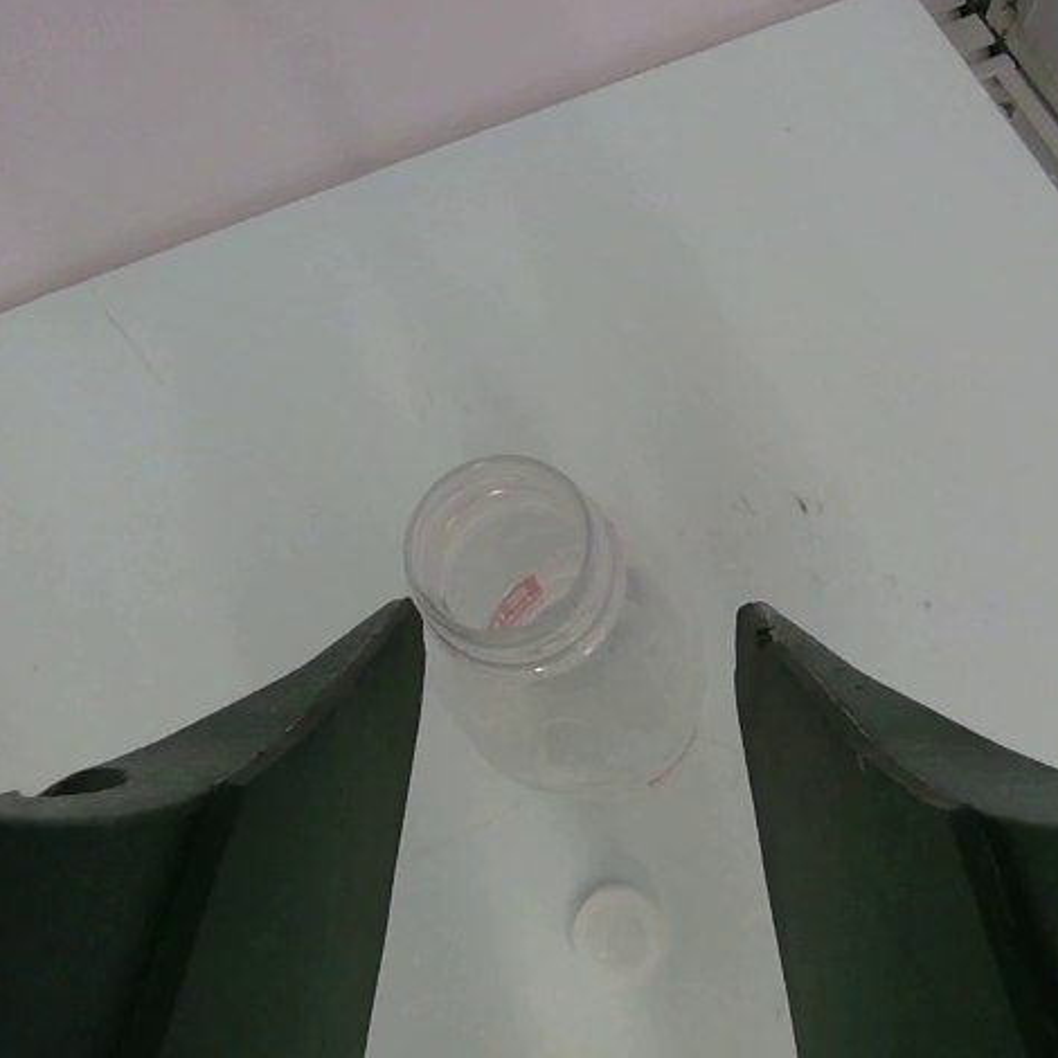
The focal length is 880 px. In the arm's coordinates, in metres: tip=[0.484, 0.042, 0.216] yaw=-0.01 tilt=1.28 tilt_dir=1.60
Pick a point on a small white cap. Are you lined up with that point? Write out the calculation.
Small white cap: at (622, 933)
Where the gripper would land, going straight down: (643, 763)
Error right in the picture ≈ -0.009 m
Error up in the picture ≈ -0.057 m
Picture right, in the arm's axes = (cos(yaw), sin(yaw)) = (cos(-0.01), sin(-0.01)) = (1.000, -0.010)
Picture up, in the arm's axes = (-sin(yaw), cos(yaw)) = (0.010, 1.000)
Move = error right * picture right + error up * picture up = -0.009 * (1.000, -0.010) + (-0.057) * (0.010, 1.000) = (-0.010, -0.057) m
New position = tip + move = (0.484, 0.042) + (-0.010, -0.057) = (0.474, -0.015) m
Distance to move = sqrt((-0.010)^2 + (-0.057)^2) = 0.058 m
Lined up (within 0.02 m)? 0.058 >= 0.02, so no
